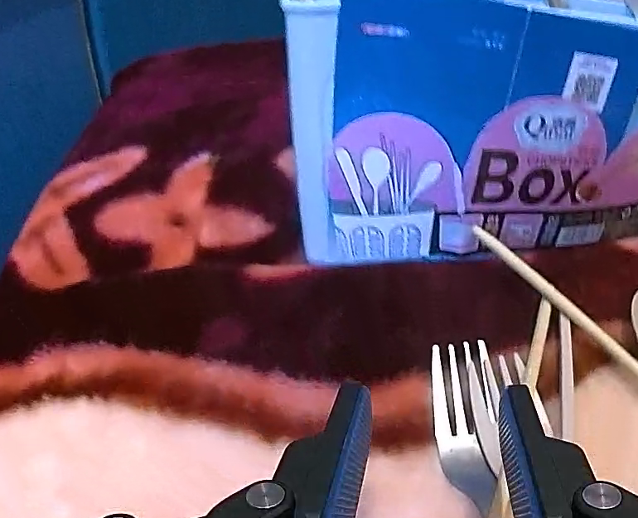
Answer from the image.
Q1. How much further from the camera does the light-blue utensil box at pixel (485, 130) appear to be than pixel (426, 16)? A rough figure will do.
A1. 24 millimetres.

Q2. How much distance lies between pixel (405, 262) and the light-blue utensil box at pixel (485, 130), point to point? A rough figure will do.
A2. 70 millimetres.

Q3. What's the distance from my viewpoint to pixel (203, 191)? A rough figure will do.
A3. 281 millimetres.

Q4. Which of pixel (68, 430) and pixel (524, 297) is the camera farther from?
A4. Pixel (524, 297).

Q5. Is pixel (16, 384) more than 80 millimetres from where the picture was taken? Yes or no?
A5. Yes.

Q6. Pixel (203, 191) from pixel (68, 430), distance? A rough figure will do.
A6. 151 millimetres.

